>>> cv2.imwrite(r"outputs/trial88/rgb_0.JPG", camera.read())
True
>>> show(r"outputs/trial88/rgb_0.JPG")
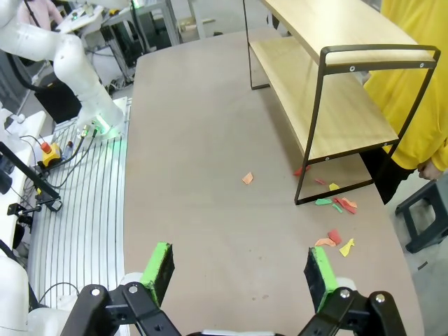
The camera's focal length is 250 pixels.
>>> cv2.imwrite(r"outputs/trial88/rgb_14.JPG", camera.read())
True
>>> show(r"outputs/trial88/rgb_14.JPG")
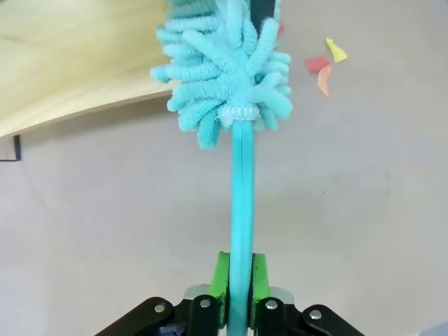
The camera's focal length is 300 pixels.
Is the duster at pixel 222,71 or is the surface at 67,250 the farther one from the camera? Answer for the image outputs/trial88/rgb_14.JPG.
the surface at 67,250
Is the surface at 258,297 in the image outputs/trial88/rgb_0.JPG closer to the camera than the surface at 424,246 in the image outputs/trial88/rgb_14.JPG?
no
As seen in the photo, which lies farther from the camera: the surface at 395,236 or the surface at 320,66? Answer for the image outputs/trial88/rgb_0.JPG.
the surface at 395,236
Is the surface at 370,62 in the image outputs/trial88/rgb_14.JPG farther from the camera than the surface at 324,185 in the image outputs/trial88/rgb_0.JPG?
no
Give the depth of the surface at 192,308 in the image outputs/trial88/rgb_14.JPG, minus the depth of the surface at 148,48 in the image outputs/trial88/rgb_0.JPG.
-202.1 cm
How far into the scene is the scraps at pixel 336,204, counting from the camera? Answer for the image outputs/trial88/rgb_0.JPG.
about 51.1 cm
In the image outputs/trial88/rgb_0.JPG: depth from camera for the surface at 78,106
about 214.5 cm
